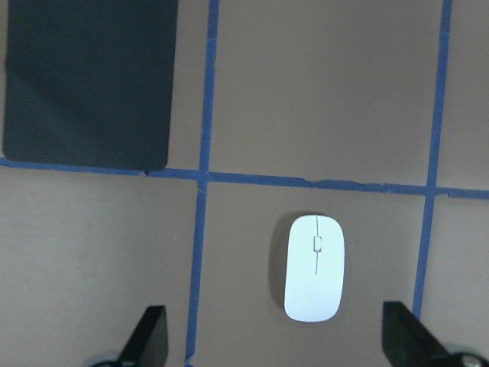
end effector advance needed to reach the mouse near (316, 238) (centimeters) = 18.6
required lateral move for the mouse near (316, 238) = right
